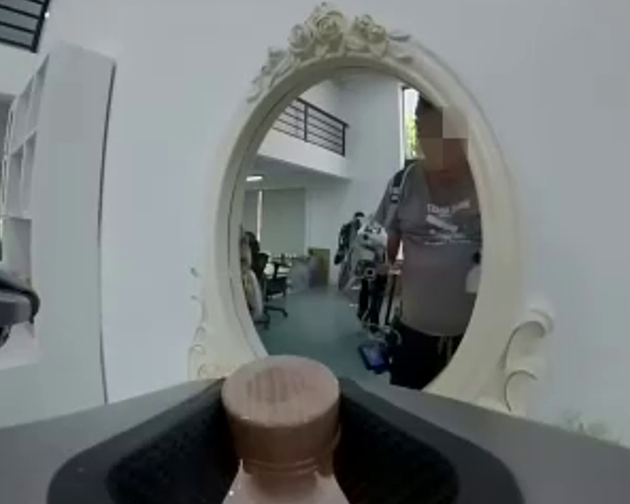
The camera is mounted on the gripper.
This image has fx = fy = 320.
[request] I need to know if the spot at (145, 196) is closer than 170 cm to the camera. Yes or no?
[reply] Yes.
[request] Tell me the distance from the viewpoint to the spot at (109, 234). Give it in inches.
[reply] 38.8 in.
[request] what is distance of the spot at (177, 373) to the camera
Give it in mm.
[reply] 768 mm.
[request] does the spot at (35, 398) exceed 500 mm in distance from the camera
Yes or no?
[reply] Yes.
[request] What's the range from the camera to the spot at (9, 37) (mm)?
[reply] 1880 mm.
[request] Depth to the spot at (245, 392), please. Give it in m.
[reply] 0.098 m.
